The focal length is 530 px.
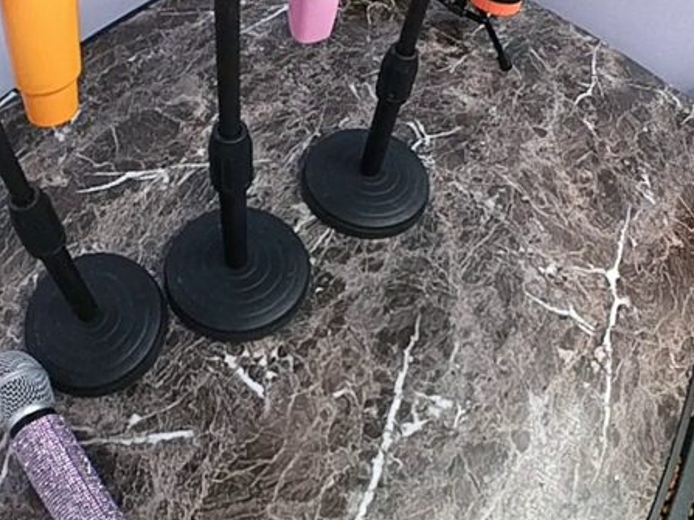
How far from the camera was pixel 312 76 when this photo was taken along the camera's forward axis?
20.68 inches

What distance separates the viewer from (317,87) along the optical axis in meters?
0.52

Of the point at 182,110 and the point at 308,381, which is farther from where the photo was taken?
the point at 182,110

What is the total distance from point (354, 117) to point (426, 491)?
1.120ft

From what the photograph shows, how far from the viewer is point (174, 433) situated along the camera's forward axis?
12.86 inches

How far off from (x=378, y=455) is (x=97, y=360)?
199 millimetres

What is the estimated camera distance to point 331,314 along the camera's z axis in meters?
0.39

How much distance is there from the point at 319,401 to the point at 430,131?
0.29m

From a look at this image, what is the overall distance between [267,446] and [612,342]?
293 millimetres

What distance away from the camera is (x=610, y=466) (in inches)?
13.86

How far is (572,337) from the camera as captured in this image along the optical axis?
407 mm

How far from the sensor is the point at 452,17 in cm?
63.0

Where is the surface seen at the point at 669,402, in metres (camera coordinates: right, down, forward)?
(0.277, 0.120, 0.387)

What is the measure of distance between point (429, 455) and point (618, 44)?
72.6cm

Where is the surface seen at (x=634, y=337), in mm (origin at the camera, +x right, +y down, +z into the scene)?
(251, 66, 416)

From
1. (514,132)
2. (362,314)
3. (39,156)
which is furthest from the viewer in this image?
(514,132)

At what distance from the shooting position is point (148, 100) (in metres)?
0.48

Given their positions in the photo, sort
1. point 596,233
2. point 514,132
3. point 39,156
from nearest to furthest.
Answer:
point 39,156
point 596,233
point 514,132

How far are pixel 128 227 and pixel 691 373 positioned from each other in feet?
1.65

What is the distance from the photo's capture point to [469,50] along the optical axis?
59.6 centimetres

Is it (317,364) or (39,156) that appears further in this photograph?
(39,156)

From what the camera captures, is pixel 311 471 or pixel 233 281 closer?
pixel 311 471

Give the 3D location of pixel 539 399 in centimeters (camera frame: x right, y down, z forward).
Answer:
(14.5, 10.5, 37.5)
